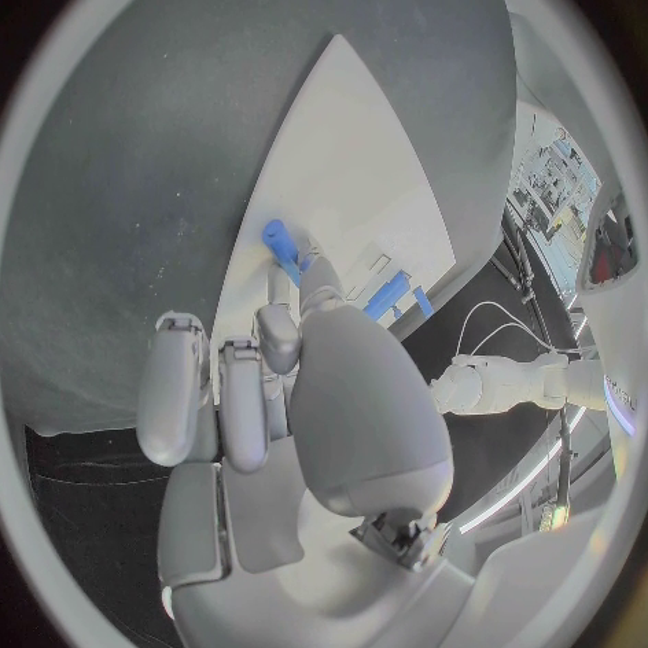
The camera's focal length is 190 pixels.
Measured in 3D, the distance from the small blue peg @ x=280, y=245 to the spot at x=242, y=294 is 5.2 centimeters.
In this photo, of the small blue peg @ x=280, y=245 and the spot at x=264, y=179, the one closer to the camera is the spot at x=264, y=179.
The spot at x=367, y=190 sits 11.2 centimeters from the camera.
The range from the camera to the spot at x=304, y=212 is 10.6 centimeters.
Measured point to point, the spot at x=304, y=212 and the spot at x=466, y=444 are 110.2 centimeters apart.
The estimated depth of the spot at x=258, y=155 from the camera is 7.4 centimeters.
